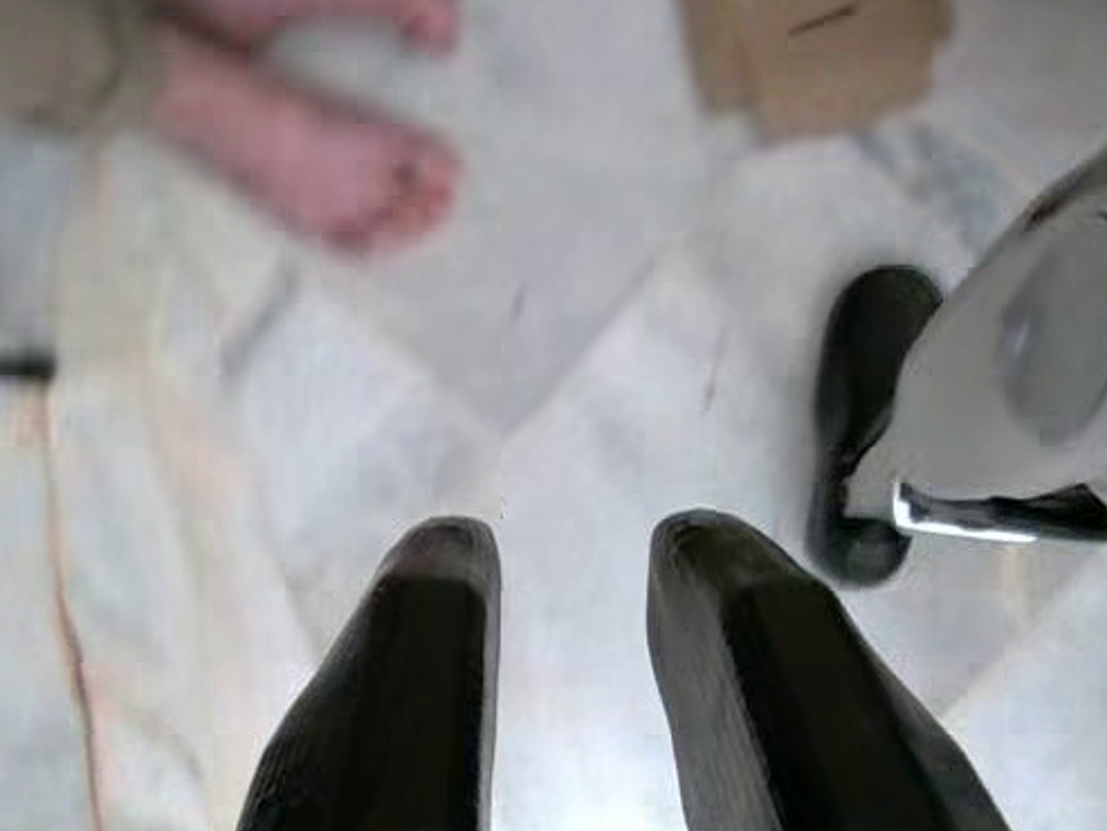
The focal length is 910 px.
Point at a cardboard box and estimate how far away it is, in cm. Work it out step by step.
Position in the image: (818, 39)
Endpoints: (688, 40), (944, 40)
Span in the image = 944 − 688 = 256 px
Actual span ≈ 15.3 cm
Distance from the camera = focal length × actual span ÷ span in the image = 910 × 15.3 ÷ 256 = 54.4 cm
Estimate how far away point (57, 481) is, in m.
0.703
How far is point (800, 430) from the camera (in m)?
0.588
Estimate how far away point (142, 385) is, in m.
0.682
